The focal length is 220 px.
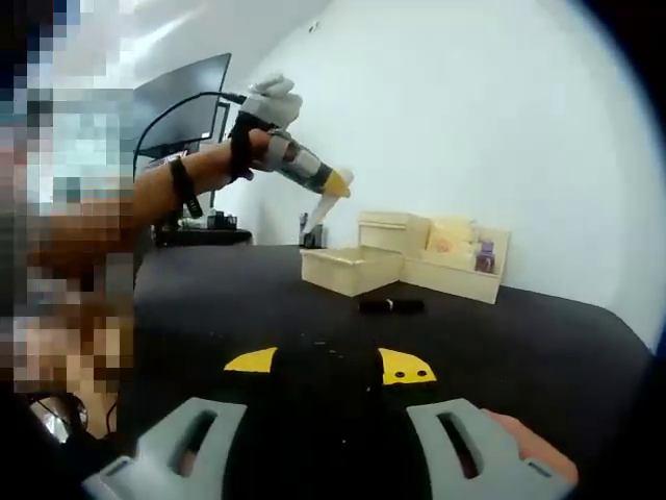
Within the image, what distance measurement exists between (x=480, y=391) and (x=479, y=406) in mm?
20

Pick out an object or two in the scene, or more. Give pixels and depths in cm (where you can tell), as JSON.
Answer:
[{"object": "black table", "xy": [541, 333]}, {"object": "dark slim bottle", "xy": [390, 305], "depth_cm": 28.7}]

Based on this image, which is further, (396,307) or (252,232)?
(252,232)

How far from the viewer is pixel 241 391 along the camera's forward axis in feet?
0.210

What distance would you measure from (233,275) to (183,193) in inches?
9.51

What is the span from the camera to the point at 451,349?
0.608 ft

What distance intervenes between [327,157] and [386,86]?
0.407 m

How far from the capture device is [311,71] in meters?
0.978

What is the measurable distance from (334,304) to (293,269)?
218mm

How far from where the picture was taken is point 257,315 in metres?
0.246

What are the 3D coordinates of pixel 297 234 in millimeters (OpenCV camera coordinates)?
(-170, -70, 1094)

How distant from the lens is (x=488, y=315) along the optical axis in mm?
268

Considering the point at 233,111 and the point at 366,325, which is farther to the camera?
the point at 233,111

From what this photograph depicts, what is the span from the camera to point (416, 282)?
1.420ft

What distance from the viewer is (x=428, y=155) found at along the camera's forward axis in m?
0.587

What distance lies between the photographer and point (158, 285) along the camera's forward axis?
27.8 centimetres

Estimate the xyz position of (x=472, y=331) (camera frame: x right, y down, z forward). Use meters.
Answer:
(0.177, 0.104, 0.219)

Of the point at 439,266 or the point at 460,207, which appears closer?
the point at 439,266
